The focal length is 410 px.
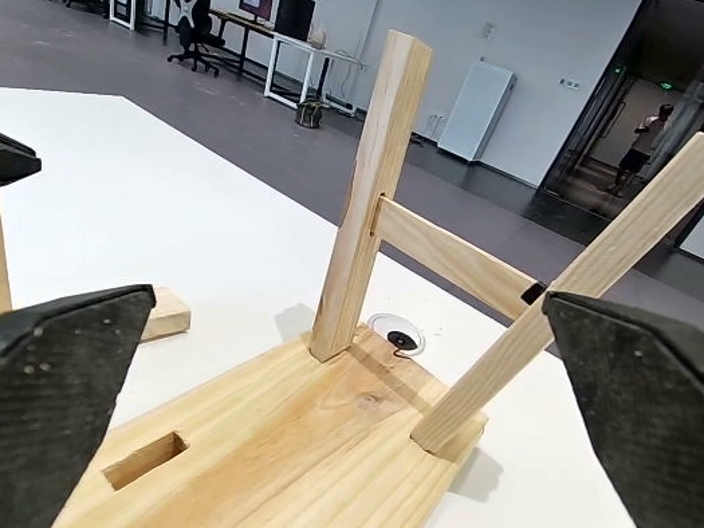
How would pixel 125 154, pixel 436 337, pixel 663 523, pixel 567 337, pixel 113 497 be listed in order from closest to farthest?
1. pixel 663 523
2. pixel 567 337
3. pixel 113 497
4. pixel 436 337
5. pixel 125 154

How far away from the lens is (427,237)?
0.253 meters

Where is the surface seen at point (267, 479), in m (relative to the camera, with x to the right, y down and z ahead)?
(-0.042, 0.108, 0.203)

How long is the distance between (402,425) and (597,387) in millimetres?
204

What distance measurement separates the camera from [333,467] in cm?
22.1

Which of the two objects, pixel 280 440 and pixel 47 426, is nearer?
pixel 47 426

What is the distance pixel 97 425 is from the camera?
74mm

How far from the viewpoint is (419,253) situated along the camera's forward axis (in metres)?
0.257

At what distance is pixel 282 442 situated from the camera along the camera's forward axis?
0.735ft

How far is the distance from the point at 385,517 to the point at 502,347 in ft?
0.351

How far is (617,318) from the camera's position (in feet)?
0.238

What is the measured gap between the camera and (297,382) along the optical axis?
0.876ft

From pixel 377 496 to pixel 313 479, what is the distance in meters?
0.036

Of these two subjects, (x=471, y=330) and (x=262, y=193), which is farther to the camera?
(x=262, y=193)

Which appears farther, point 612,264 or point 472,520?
point 472,520

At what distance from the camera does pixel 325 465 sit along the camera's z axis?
0.724 feet

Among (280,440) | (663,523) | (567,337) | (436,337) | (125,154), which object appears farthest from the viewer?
(125,154)

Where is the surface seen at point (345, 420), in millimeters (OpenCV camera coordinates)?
(-4, 98, 253)

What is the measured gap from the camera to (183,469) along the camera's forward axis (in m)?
0.194

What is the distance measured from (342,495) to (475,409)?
0.089 m

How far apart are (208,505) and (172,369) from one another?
107 millimetres

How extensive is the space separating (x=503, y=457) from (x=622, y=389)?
0.260m

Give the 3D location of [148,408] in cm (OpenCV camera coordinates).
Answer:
(-11.9, 8.4, 23.8)
